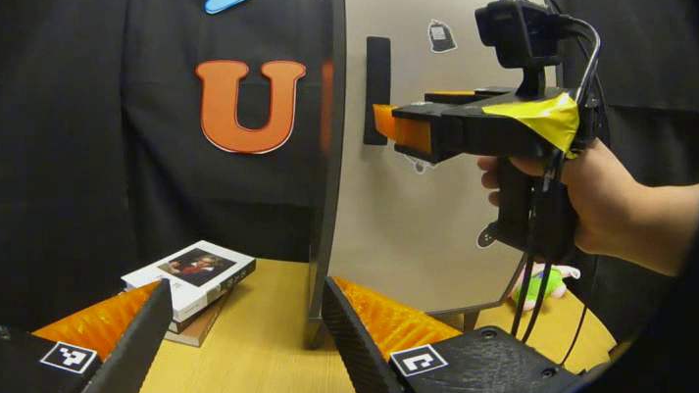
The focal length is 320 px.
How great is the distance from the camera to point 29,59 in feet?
1.067

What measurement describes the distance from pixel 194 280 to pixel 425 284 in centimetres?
41.5

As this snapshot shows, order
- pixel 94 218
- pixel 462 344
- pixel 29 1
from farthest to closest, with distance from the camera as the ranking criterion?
pixel 94 218 > pixel 29 1 > pixel 462 344

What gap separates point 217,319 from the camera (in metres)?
0.587

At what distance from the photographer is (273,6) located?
0.693 m

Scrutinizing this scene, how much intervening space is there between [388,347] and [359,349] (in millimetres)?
12

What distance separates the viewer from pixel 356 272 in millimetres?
462

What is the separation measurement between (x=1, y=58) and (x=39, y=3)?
178 millimetres

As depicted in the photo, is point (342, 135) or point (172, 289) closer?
point (342, 135)

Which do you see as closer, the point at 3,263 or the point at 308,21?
the point at 3,263

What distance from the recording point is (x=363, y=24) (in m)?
0.340

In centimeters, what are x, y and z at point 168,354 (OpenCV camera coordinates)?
(-29.8, 35.5, 44.6)

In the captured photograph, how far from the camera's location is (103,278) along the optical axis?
0.670 meters

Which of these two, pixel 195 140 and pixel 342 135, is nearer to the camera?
pixel 342 135

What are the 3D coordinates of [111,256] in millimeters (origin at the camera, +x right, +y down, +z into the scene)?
(-654, 230, 696)

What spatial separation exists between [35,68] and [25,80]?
0.139 ft

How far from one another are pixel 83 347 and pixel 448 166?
1.398ft

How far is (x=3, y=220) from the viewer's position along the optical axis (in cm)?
34.6

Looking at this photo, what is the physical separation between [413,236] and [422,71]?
0.832 feet

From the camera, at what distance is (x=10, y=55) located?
0.890ft

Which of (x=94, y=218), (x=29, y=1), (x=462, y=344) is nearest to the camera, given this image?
(x=462, y=344)

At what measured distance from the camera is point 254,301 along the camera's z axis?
68.4 centimetres

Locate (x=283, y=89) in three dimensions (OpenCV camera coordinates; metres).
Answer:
(-0.163, -0.316, 0.760)
